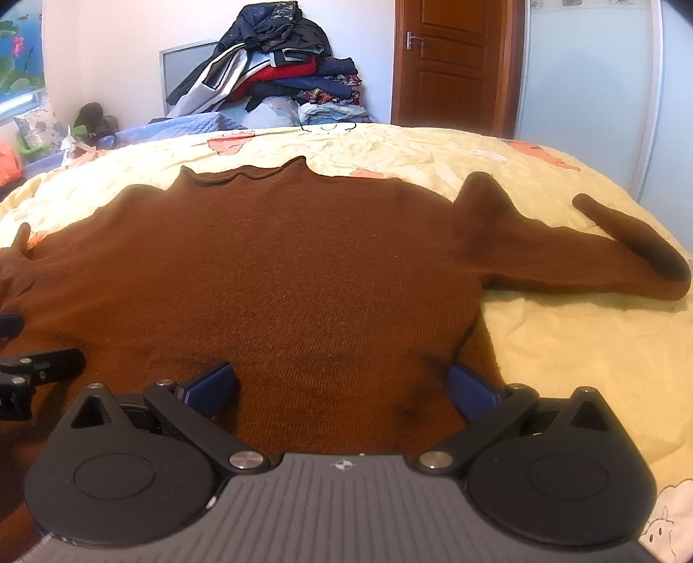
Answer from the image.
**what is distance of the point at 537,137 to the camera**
40.5 inches

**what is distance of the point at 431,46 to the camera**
70.8 inches

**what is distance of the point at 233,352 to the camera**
6.0 inches

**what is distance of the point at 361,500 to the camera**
1.8 inches

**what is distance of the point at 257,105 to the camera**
64.4 inches

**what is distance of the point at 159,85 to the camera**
74.3 inches

